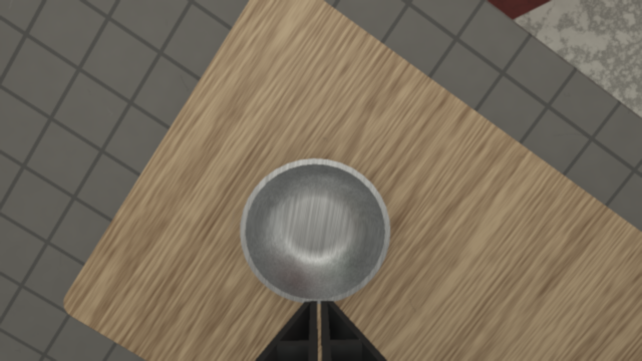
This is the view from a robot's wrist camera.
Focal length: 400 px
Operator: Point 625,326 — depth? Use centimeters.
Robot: 26.4 cm
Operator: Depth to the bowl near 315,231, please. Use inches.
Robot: 9.8 in
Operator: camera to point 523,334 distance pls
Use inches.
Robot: 10.4 in
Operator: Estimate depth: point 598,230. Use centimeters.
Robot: 25.4 cm
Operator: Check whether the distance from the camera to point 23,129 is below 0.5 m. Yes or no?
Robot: Yes
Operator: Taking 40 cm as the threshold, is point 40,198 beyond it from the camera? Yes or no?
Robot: No
